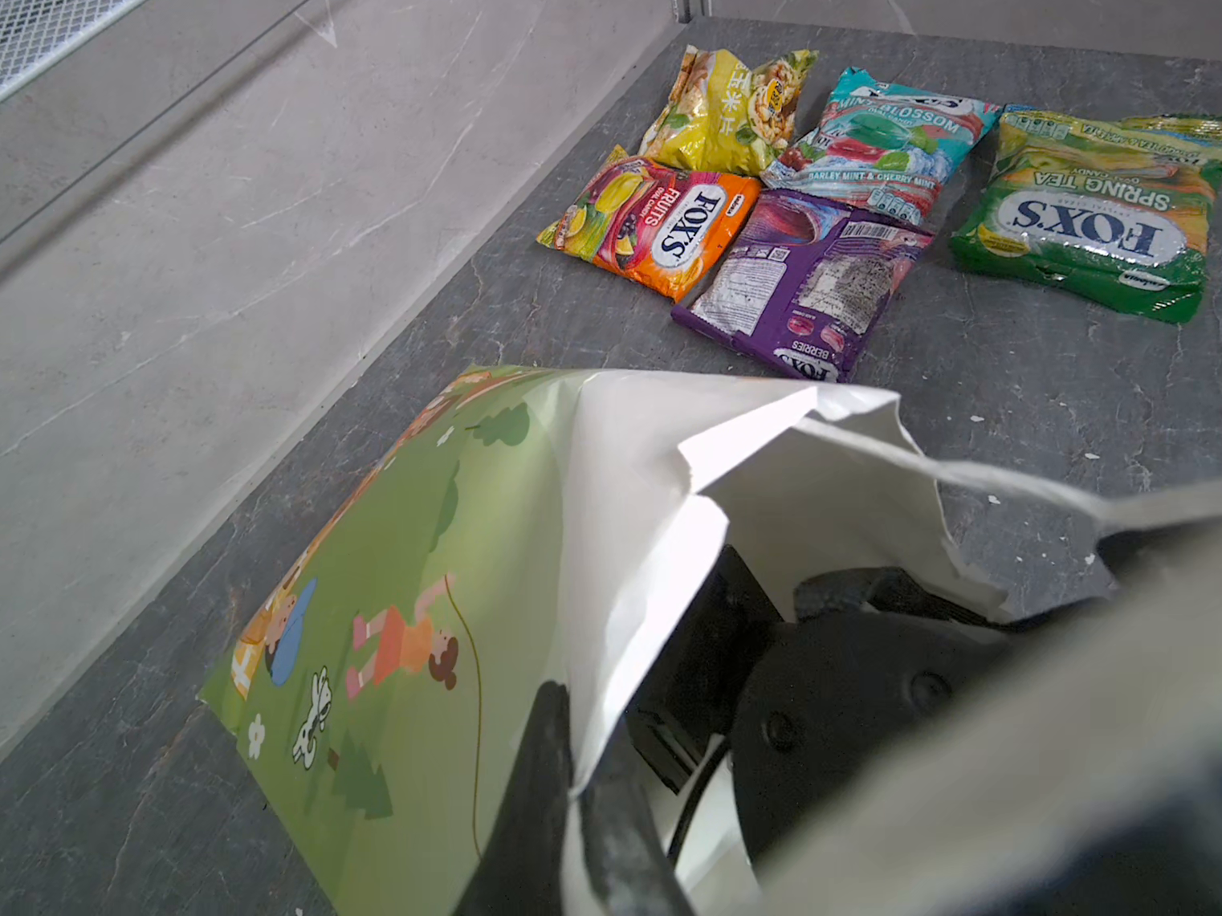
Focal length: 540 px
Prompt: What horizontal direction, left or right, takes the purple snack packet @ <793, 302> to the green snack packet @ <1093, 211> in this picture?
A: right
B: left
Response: A

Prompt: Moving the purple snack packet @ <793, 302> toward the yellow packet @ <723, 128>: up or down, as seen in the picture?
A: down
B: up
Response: B

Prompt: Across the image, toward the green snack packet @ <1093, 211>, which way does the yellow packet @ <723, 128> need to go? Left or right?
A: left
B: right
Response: B

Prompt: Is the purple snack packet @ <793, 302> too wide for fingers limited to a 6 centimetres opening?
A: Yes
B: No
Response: A

